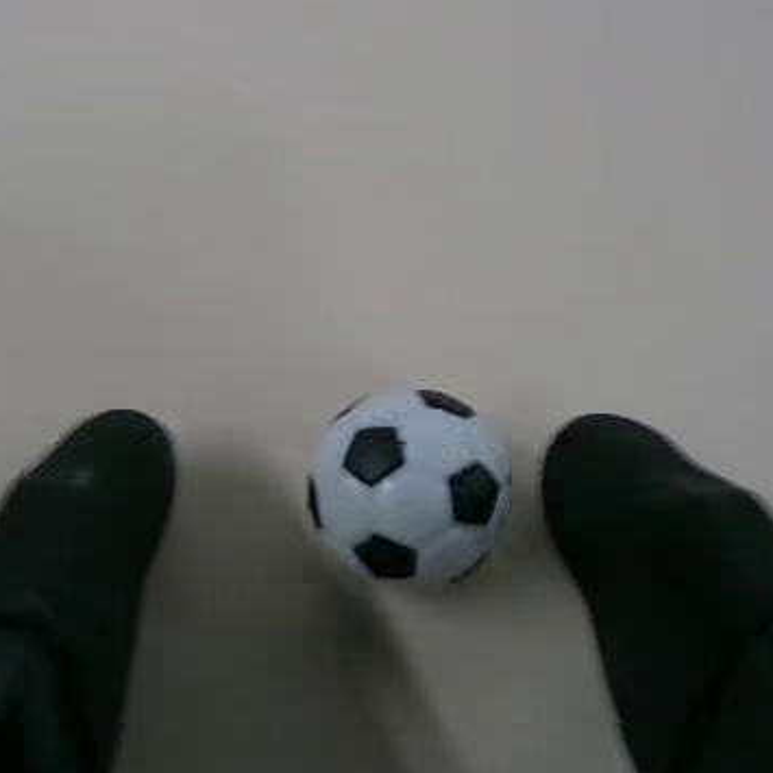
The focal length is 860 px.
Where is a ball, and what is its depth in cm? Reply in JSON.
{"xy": [410, 484], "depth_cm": 8.8}
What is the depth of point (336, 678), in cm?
9.0
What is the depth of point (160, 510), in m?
0.10
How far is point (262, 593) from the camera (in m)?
0.10
